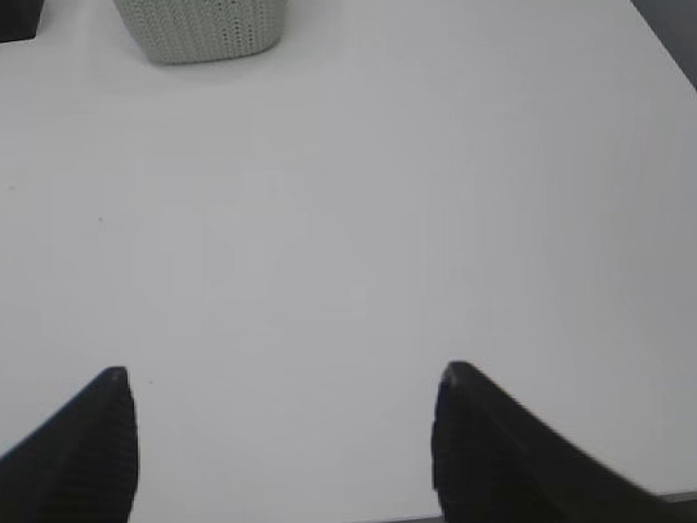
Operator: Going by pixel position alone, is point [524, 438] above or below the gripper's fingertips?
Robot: below
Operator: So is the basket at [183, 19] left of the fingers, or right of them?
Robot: left
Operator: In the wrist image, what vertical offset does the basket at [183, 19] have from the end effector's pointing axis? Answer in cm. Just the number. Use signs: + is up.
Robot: 3.1
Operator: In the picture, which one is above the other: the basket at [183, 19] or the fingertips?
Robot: the basket at [183, 19]
